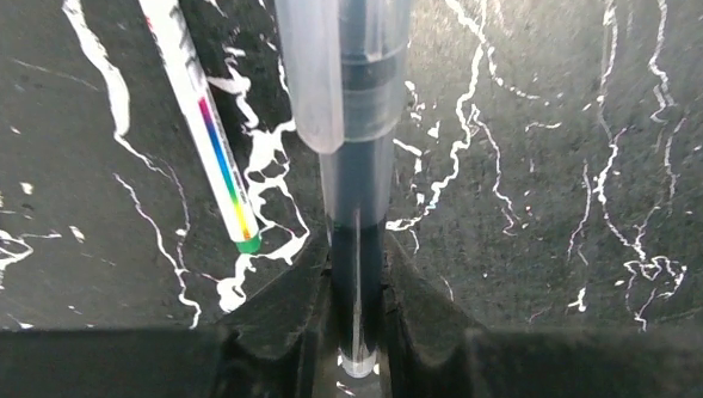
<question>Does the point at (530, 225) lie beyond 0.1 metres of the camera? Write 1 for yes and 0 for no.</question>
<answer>1</answer>
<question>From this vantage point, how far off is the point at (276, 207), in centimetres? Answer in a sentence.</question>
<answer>The camera sees the point at (276, 207) at a depth of 19.5 centimetres.</answer>
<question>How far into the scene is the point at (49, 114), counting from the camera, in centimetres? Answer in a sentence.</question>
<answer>The point at (49, 114) has a depth from the camera of 16.5 centimetres.</answer>
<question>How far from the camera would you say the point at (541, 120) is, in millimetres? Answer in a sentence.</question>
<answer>The range from the camera to the point at (541, 120) is 184 millimetres.</answer>
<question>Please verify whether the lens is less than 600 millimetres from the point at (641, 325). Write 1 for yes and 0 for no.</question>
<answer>1</answer>
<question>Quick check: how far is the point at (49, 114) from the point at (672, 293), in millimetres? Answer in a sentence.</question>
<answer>The real-world distance between the point at (49, 114) and the point at (672, 293) is approximately 275 millimetres.</answer>
